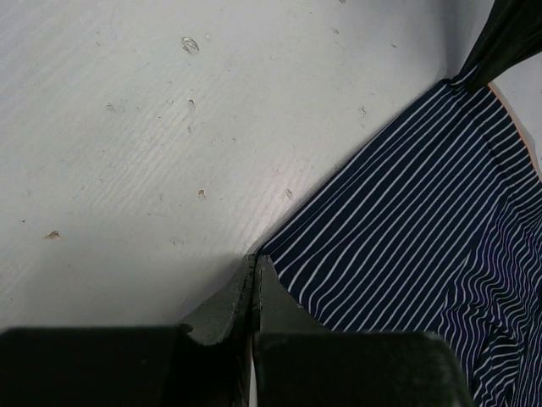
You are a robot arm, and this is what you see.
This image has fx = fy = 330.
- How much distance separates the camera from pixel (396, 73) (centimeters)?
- 21.6 cm from the camera.
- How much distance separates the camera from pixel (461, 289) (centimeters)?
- 21.9 cm from the camera.
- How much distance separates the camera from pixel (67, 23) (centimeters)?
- 12.4 cm from the camera.
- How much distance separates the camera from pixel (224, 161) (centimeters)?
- 15.0 cm from the camera.
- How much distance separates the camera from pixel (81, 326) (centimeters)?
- 11.7 cm from the camera.
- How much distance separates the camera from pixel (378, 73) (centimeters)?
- 20.7 cm from the camera.
